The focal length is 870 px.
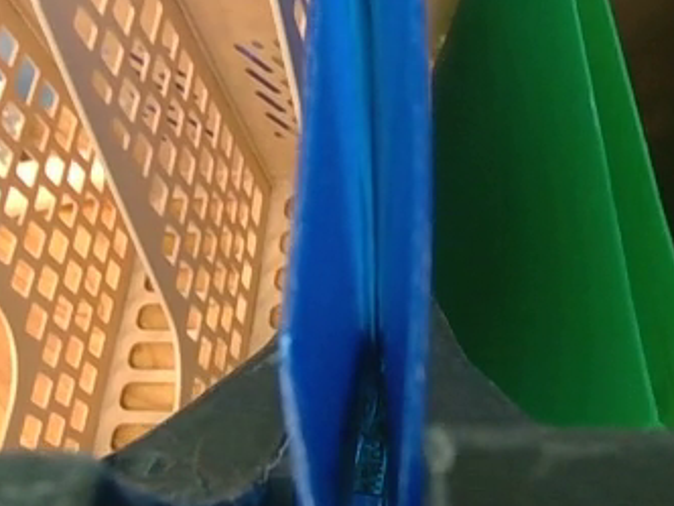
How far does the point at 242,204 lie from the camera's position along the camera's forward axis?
492mm

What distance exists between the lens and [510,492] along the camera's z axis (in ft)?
0.109

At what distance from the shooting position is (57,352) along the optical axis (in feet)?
1.505

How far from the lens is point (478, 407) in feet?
0.295

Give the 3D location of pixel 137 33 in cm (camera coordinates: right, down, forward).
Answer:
(-8.1, -9.0, 36.0)

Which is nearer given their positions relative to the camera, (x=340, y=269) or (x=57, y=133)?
(x=340, y=269)

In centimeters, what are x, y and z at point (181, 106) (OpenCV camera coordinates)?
(-7.1, -6.8, 40.5)

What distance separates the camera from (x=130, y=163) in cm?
35.6

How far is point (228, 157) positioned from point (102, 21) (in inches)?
5.59

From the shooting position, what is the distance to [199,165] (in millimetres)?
427

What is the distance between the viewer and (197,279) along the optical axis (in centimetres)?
42.4

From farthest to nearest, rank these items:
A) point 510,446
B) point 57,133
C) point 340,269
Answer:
point 57,133 > point 340,269 > point 510,446

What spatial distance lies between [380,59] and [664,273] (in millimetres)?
86

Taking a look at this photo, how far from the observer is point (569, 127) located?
186 mm

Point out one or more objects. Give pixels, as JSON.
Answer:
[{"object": "green folder", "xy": [553, 220]}]

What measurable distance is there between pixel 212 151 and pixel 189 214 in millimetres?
44

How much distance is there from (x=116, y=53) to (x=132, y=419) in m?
0.225

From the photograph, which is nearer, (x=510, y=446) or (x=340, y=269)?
(x=510, y=446)
